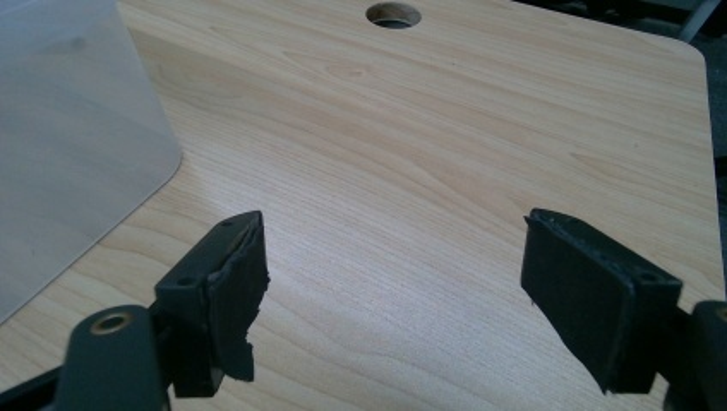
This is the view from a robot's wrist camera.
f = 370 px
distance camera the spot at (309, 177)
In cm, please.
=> 21.2 cm
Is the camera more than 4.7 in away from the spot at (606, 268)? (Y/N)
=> N
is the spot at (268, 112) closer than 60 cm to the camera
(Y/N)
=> Y
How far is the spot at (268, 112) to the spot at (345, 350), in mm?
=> 161 mm
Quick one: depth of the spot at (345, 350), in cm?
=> 15.5 cm
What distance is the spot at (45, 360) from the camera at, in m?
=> 0.149 m
